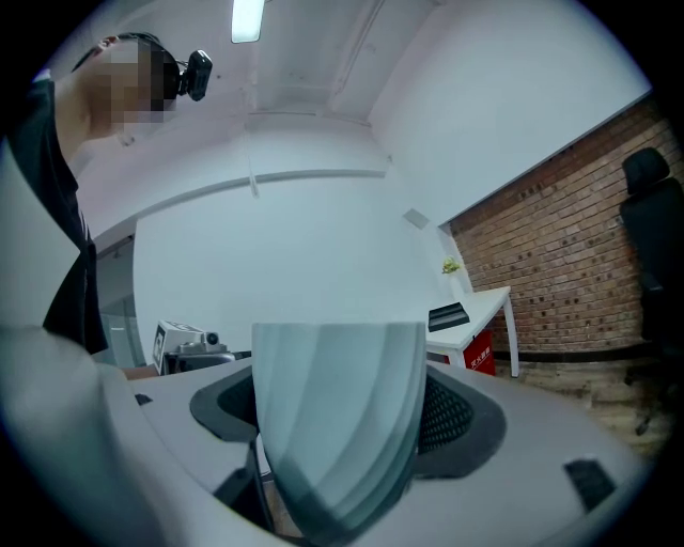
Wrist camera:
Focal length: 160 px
What's the straight distance from pixel (315, 274) over to pixel (265, 185), in centimeters?
Around 77.5cm
Determine whether pixel (292, 371) or pixel (360, 280) is closer to the camera.
Pixel (292, 371)
is pixel (418, 282) behind pixel (315, 274) depth-wise
Yes
Can you tell how far pixel (265, 185) is from the camera, in centimeters?
Around 104.2cm
Give the 3D distance separating pixel (292, 371) and pixel (434, 178). [centimeters]
Around 163.2cm
